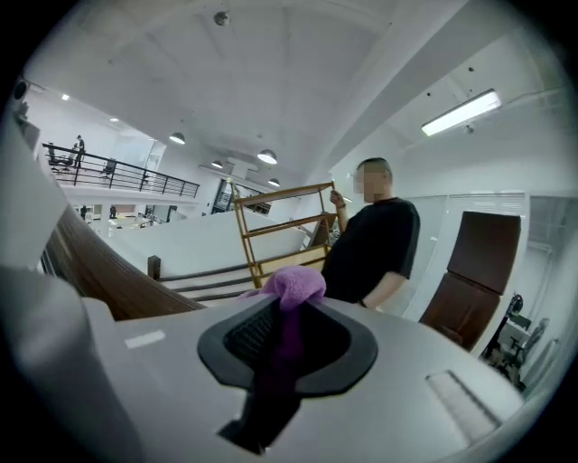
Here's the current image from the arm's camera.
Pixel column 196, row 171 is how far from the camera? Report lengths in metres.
From where the picture was taken, pixel column 196, row 171 is about 6.366 m away.
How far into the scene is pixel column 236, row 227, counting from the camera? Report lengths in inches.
Pixel column 236, row 227 lies at roughly 59.2 in from the camera.
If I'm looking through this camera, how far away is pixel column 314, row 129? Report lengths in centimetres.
Pixel column 314, row 129 has a depth from the camera of 318.9 cm.
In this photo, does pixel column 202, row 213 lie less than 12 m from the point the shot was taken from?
Yes.
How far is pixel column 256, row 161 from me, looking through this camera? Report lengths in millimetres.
From the lens, pixel column 256, row 161 is about 6229 mm away.
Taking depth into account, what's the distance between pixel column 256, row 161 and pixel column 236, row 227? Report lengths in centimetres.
In the real scene, pixel column 256, row 161 and pixel column 236, row 227 are separated by 583.8 cm, point to point.
